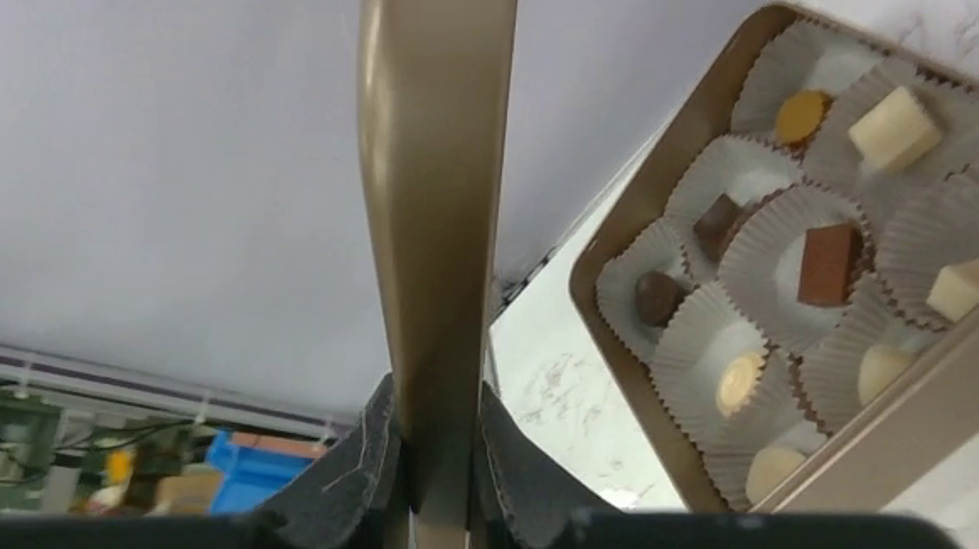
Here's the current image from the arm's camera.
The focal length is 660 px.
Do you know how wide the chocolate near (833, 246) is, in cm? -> 2.1 cm
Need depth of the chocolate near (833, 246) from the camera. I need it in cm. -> 28.8 cm
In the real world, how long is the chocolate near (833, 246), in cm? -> 3.8 cm
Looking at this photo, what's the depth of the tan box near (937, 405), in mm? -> 221 mm
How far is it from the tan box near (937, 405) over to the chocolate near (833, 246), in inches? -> 3.5 in
